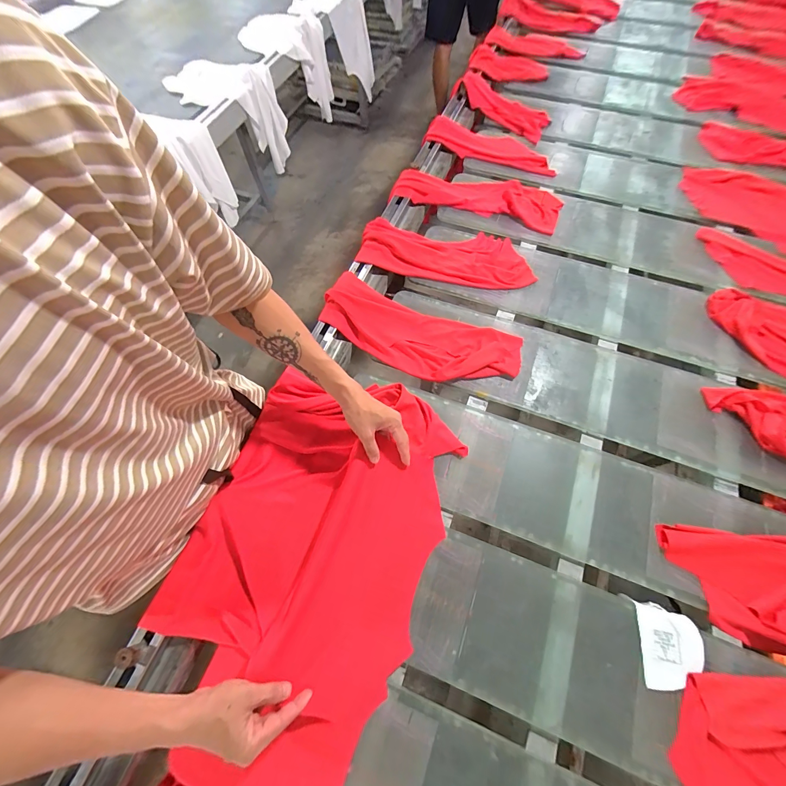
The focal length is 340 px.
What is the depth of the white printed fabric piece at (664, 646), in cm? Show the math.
Edges: (656, 604), (656, 691)
True size ≈ 12.8 cm
Size in the image = 691 - 604 = 87 px
Depth = focal length · true size / size in the image = 340 · 12.8 / 87 = 50.0 cm
